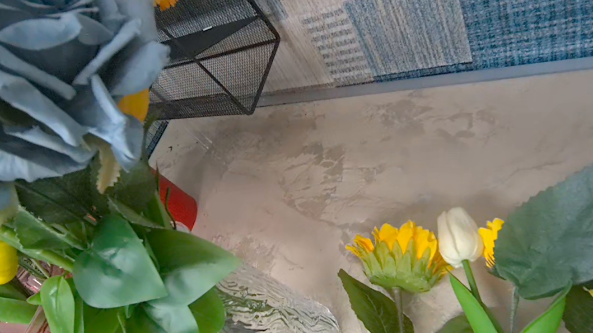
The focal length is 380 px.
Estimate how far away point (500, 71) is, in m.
0.42
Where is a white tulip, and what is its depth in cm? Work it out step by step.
Position in the image: (458, 230)
Edges: (451, 208), (463, 260)
Apparent size = √((463 − 451)² + (260 − 208)²) = 53 px
True size ≈ 4.1 cm
Distance = focal length × true size ÷ apparent size = 380 × 4.1 ÷ 53 = 29.4 cm
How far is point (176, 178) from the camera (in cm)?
69.1
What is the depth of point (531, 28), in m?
0.39
